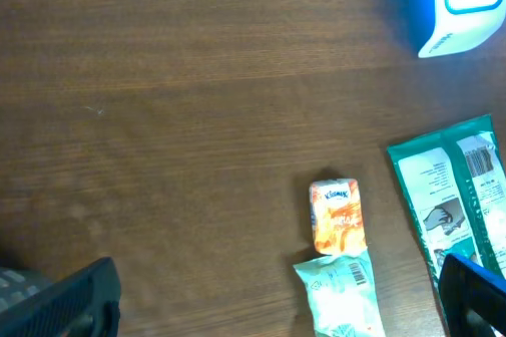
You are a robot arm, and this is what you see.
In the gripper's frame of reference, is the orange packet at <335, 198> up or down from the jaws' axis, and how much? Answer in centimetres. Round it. down by 12 centimetres
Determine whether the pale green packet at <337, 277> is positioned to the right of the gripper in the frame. yep
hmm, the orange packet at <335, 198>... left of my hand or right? right
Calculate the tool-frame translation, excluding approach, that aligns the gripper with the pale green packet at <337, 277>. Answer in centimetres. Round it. right by 6 centimetres; down by 18 centimetres
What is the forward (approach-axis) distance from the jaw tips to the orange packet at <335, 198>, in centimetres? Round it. 22 centimetres
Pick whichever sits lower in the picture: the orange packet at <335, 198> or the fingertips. the fingertips
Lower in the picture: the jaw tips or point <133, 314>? point <133, 314>
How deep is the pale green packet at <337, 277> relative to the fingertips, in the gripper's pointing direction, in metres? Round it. 0.18 metres
